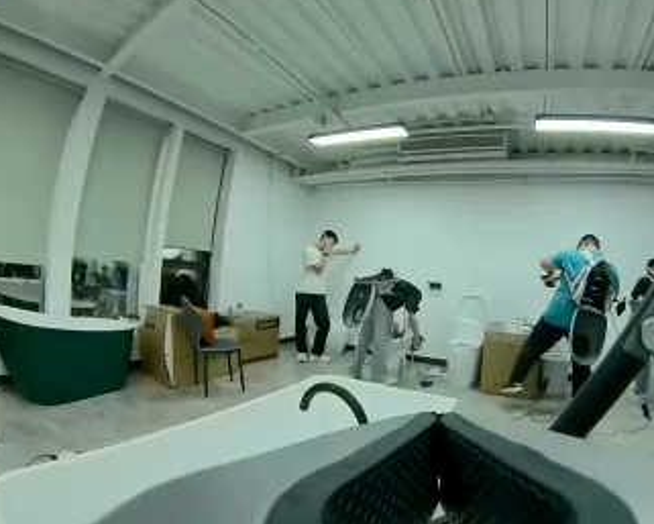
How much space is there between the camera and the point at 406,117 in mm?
3042

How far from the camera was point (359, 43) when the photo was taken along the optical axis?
6.842 ft

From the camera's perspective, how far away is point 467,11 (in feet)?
4.893

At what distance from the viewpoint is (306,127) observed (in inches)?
143.35

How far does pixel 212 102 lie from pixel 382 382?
3378mm

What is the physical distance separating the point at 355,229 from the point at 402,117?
176.9 centimetres

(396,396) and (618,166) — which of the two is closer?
(396,396)

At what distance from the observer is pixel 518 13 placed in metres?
1.351

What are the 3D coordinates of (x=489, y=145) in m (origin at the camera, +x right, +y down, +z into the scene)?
(1.579, -1.213, 2.686)

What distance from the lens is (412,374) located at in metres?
3.131

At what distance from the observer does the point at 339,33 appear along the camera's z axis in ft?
6.637

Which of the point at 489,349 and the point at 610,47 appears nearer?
the point at 610,47

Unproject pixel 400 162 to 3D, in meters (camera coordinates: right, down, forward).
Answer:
(0.856, -1.247, 3.633)

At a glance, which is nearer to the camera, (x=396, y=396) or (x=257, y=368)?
(x=396, y=396)

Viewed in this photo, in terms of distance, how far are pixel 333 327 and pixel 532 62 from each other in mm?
3785

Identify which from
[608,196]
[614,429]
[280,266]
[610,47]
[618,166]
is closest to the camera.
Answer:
[610,47]

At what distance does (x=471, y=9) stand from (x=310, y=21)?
3.642 ft

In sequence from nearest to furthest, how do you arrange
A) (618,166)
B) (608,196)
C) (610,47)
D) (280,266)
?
(610,47)
(618,166)
(608,196)
(280,266)

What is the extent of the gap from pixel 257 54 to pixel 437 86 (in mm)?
1525

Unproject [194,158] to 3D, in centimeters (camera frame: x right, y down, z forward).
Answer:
(-157.0, -117.3, 358.3)

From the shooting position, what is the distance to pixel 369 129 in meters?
2.845

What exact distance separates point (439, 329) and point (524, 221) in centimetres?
170.8

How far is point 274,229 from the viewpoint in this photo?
4.423m
